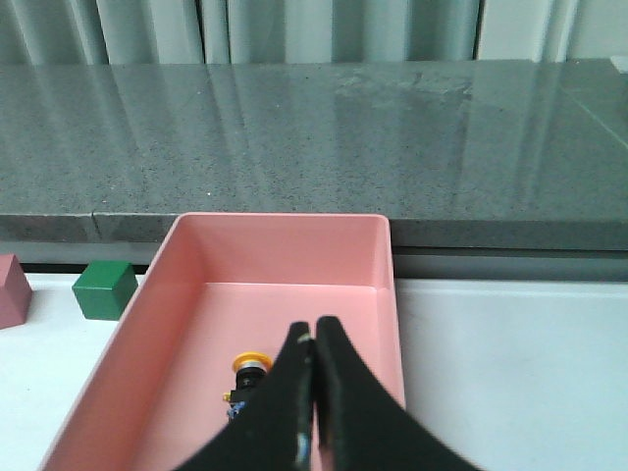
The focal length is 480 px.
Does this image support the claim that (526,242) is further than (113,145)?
No

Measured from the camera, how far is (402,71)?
1.02 meters

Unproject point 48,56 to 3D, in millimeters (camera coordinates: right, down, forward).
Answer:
(-618, -395, 1149)

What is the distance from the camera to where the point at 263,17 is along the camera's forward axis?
1.07 meters

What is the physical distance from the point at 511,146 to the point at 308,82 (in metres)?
0.44

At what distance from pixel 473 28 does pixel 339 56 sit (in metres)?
0.29

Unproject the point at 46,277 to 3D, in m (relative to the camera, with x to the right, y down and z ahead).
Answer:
(-0.341, 0.069, 0.630)

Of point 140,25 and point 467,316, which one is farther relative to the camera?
point 140,25

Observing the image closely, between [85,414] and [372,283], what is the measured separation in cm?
33.5

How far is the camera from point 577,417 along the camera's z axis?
0.44m

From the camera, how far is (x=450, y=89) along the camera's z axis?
2.986 ft

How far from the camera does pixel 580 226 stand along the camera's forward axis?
53.1 centimetres

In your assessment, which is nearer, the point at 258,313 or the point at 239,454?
the point at 239,454

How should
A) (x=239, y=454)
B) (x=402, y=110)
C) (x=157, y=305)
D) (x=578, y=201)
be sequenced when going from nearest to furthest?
(x=239, y=454), (x=157, y=305), (x=578, y=201), (x=402, y=110)

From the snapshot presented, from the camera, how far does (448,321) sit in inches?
21.28

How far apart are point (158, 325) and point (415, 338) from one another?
0.27 metres

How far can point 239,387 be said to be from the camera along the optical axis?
439 mm

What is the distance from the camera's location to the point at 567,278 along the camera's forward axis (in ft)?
1.93

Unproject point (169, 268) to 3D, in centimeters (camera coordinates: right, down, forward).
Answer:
(-14.8, 4.6, 50.6)

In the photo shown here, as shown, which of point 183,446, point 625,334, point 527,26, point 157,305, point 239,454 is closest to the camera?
point 239,454

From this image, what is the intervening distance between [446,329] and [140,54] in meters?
0.96

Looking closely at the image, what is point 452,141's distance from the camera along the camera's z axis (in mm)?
714

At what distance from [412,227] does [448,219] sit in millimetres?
40
